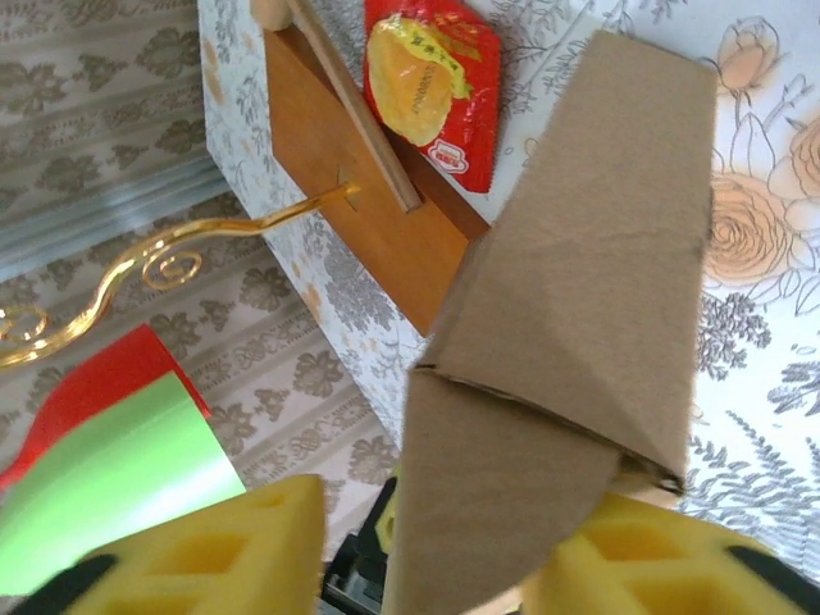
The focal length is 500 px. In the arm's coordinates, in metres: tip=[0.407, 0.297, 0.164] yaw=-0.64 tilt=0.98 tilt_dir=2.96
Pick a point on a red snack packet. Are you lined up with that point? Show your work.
Red snack packet: at (433, 57)
Spot straight below the gripper: (795, 209)
Error right in the image ≈ -0.160 m
Error up in the image ≈ 0.004 m
Image right, in the arm's axes = (cos(yaw), sin(yaw)) = (cos(-0.64), sin(-0.64)) = (0.802, -0.597)
Image up, in the arm's axes = (-sin(yaw), cos(yaw)) = (0.597, 0.802)
Move = error right · image right + error up · image up = -0.160 · (0.802, -0.597) + 0.004 · (0.597, 0.802) = (-0.126, 0.099) m
Goal = tip + move = (0.407, 0.297) + (-0.126, 0.099) = (0.281, 0.396) m
Distance to move = √((-0.126)² + 0.099²) = 0.160 m
Lined up (within 0.02 m)? 0.160 ≥ 0.02, so no
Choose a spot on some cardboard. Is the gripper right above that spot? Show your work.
Cardboard: at (551, 383)
Spot straight below the gripper: (795, 209)
Error right in the image ≈ 0.007 m (as if seen from straight overhead; perspective puts the point's pixel left of the landing spot)
Error up in the image ≈ 0.026 m (as if seen from straight overhead; perspective puts the point's pixel below the landing spot)
Image right, in the arm's axes = (cos(yaw), sin(yaw)) = (cos(-0.64), sin(-0.64)) = (0.802, -0.597)
Image up, in the arm's axes = (-sin(yaw), cos(yaw)) = (0.597, 0.802)
Move = error right · image right + error up · image up = 0.007 · (0.802, -0.597) + 0.026 · (0.597, 0.802) = (0.021, 0.017) m
Goal = tip + move = (0.407, 0.297) + (0.021, 0.017) = (0.428, 0.314) m
Distance to move = √(0.021² + 0.017²) = 0.027 m
Lined up (within 0.02 m)? 0.027 ≥ 0.02, so no
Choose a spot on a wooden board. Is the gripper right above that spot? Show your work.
Wooden board: at (411, 250)
Spot straight below the gripper: (795, 209)
Error right in the image ≈ -0.167 m
Error up in the image ≈ -0.114 m
Image right, in the arm's axes = (cos(yaw), sin(yaw)) = (cos(-0.64), sin(-0.64)) = (0.802, -0.597)
Image up, in the arm's axes = (-sin(yaw), cos(yaw)) = (0.597, 0.802)
Move = error right · image right + error up · image up = -0.167 · (0.802, -0.597) + (-0.114) · (0.597, 0.802) = (-0.202, 0.008) m
Goal = tip + move = (0.407, 0.297) + (-0.202, 0.008) = (0.205, 0.305) m
Distance to move = √((-0.202)² + 0.008²) = 0.202 m
Lined up (within 0.02 m)? 0.202 ≥ 0.02, so no
